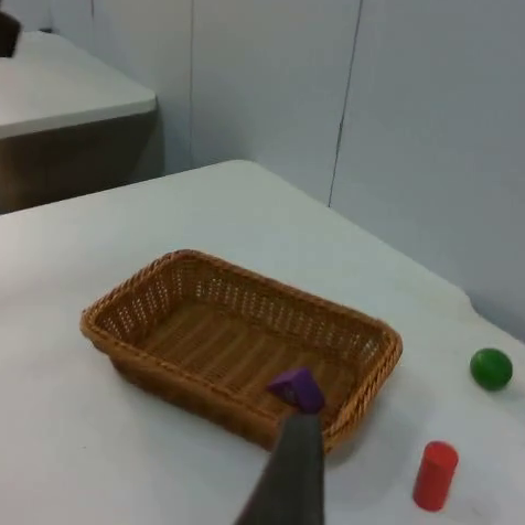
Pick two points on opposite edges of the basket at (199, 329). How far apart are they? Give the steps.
Real size ≈ 30.0 cm
Endpoints: (104, 297), (370, 403)
Size in the image = √((370 − 104)² + (403 − 297)²) = 286 px
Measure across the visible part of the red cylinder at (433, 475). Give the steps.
Real size ≈ 2.8 cm
Endpoints: (419, 471), (451, 481)
Size in the image = √((451 − 419)² + (481 − 471)²) = 34 px
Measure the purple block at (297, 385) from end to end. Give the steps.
Real size ≈ 5.5 cm
Endpoints: (280, 374), (325, 404)
Size in the image = √((325 − 280)² + (404 − 374)²) = 54 px
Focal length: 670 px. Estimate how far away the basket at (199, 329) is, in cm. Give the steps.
Depth = focal length × real size / size in the image = 670 × 30.0 / 286 = 70.3 cm
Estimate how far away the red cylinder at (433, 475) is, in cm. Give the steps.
Depth = focal length × real size / size in the image = 670 × 2.8 / 34 = 55.2 cm
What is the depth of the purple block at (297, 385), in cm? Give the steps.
Depth = focal length × real size / size in the image = 670 × 5.5 / 54 = 68.2 cm
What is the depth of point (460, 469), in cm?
64.1
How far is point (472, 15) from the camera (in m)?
0.786
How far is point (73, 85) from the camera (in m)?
1.404
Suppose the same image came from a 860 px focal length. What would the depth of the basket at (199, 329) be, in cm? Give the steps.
Depth = focal length × real size / size in the image = 860 × 30.0 / 286 = 90.2 cm
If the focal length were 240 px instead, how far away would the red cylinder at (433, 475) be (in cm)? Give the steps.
Depth = focal length × real size / size in the image = 240 × 2.8 / 34 = 19.8 cm
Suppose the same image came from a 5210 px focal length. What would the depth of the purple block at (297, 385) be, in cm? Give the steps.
Depth = focal length × real size / size in the image = 5210 × 5.5 / 54 = 530.6 cm
